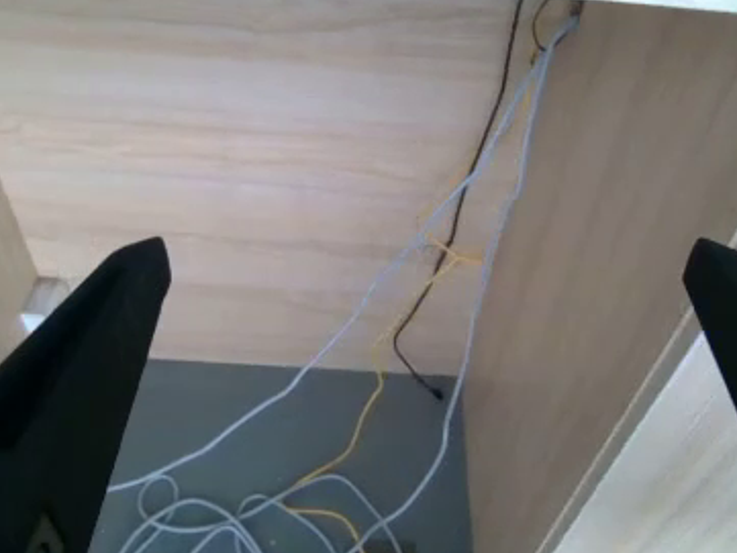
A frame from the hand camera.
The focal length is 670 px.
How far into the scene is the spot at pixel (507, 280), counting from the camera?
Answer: In camera coordinates, the spot at pixel (507, 280) has a depth of 96.0 centimeters.
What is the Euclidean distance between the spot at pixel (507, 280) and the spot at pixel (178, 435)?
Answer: The 3D distance between the spot at pixel (507, 280) and the spot at pixel (178, 435) comes to 61.9 centimeters.
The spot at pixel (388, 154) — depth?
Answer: From the lens, the spot at pixel (388, 154) is about 93.6 centimeters away.
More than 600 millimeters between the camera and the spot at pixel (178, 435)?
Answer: yes
